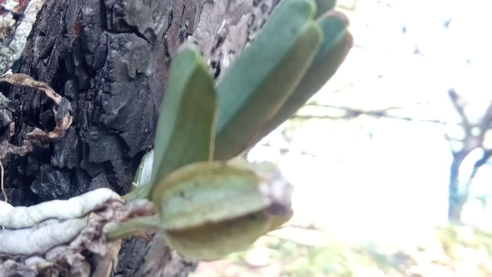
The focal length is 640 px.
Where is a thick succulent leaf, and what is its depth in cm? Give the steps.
Location: (266, 77)
Opposite edges: (215, 157), (312, 0)
Size in the image = √((312 - 215)² + (157 - 0)²) = 185 px
Physical size ≈ 4.7 cm
Depth = focal length × physical size / size in the image = 640 × 4.7 / 185 = 16.3 cm
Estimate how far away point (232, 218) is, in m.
0.144
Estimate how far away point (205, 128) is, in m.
0.154
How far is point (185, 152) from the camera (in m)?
0.159
